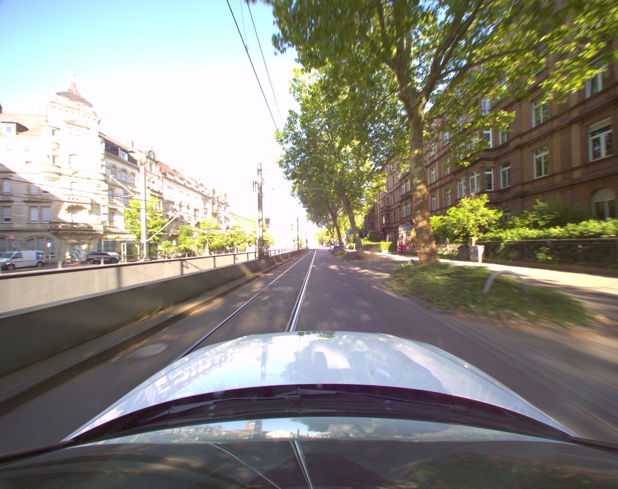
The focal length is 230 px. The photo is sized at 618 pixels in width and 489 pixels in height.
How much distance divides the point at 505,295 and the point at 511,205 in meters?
19.1

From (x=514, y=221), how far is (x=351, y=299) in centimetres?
1329

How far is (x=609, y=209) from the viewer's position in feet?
42.7

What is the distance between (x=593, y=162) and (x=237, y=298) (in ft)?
67.5

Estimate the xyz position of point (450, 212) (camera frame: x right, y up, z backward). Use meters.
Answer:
(9.93, 2.17, -16.72)

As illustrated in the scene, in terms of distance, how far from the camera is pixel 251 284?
9483mm

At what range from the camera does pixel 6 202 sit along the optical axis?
2809cm

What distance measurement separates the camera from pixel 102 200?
31753 mm

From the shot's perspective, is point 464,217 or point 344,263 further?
point 344,263

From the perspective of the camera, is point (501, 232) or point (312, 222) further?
point (312, 222)

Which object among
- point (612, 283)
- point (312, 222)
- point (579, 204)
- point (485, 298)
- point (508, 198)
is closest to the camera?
point (485, 298)

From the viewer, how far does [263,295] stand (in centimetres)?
713

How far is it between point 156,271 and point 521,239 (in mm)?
22307

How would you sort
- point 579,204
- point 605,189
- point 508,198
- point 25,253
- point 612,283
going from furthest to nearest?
point 25,253, point 508,198, point 605,189, point 579,204, point 612,283

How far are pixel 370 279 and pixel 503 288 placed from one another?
5.78m

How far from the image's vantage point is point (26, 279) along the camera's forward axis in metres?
9.11

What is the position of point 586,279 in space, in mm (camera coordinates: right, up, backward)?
(8703, -1155, -7357)

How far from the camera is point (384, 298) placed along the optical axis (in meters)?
6.57

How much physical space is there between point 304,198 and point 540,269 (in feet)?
111

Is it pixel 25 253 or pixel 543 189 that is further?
pixel 25 253

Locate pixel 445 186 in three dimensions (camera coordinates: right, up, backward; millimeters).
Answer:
(16462, 6934, -28898)

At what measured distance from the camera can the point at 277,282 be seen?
32.3 ft

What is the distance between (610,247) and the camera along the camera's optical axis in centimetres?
814
